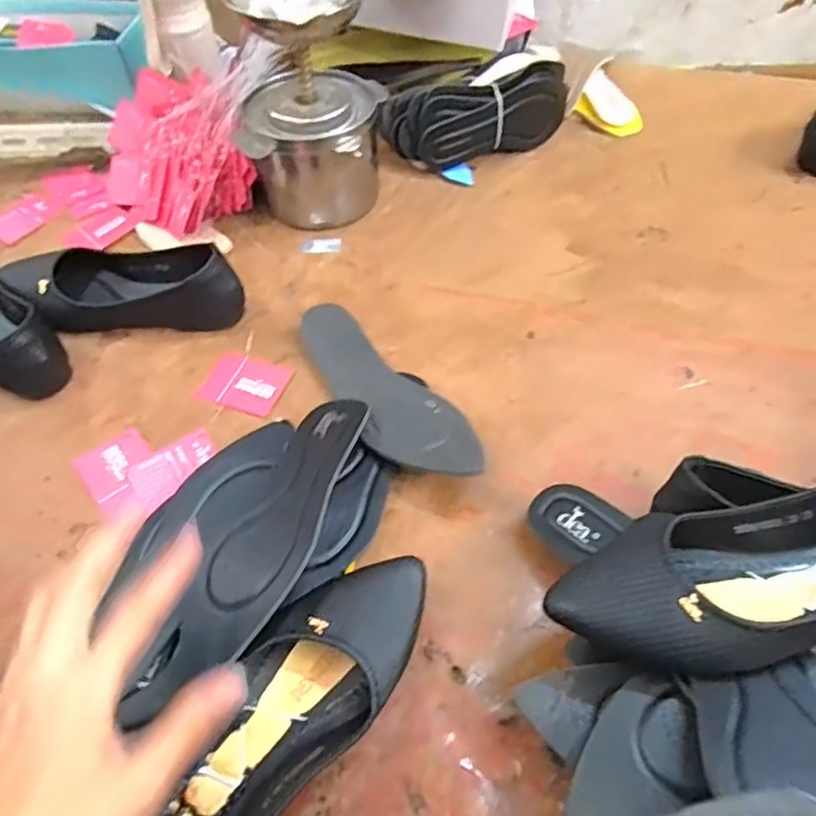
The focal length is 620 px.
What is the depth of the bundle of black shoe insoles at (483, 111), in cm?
75.9
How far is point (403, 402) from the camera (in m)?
0.528
